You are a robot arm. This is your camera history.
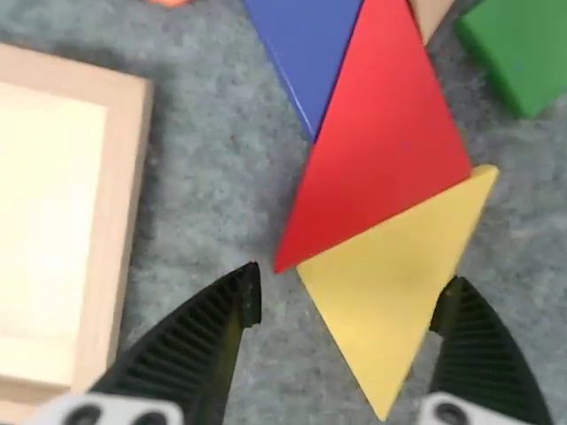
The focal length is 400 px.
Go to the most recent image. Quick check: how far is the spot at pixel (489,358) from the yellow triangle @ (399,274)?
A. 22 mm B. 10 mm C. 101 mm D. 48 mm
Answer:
D
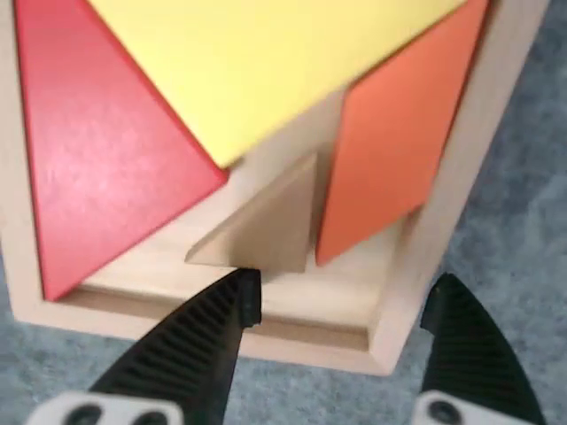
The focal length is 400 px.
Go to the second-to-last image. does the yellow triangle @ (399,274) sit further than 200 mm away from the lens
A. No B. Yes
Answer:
A
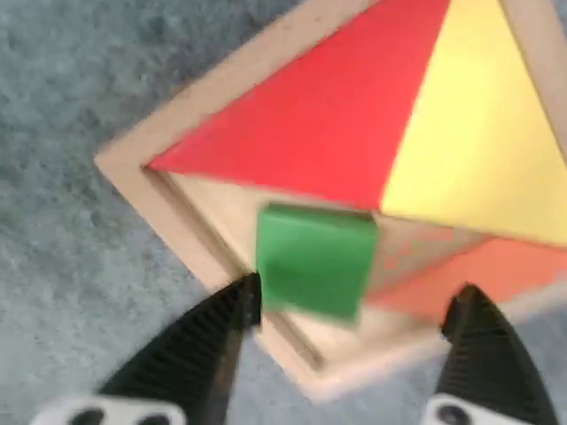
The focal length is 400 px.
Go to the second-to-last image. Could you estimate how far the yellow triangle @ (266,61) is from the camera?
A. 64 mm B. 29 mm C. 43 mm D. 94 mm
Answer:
D
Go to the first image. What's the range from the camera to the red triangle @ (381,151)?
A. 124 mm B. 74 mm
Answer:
A
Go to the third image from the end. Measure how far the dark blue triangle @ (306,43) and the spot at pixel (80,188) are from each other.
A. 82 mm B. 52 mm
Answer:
A
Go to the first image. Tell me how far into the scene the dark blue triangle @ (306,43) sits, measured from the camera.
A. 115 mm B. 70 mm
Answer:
A
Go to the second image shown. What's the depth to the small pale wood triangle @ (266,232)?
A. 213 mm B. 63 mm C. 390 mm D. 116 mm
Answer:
D
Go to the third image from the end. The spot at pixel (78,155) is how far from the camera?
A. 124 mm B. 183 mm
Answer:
A
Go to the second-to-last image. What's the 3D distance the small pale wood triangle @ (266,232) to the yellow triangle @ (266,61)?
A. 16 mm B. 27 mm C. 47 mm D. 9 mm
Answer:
C
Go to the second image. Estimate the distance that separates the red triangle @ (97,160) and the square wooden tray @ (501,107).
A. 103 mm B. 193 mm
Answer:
A
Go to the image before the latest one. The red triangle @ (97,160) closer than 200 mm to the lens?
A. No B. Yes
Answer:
B
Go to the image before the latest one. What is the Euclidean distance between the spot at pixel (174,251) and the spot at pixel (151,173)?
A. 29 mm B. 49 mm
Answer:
A
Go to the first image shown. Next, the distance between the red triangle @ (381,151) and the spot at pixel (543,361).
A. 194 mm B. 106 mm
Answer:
B
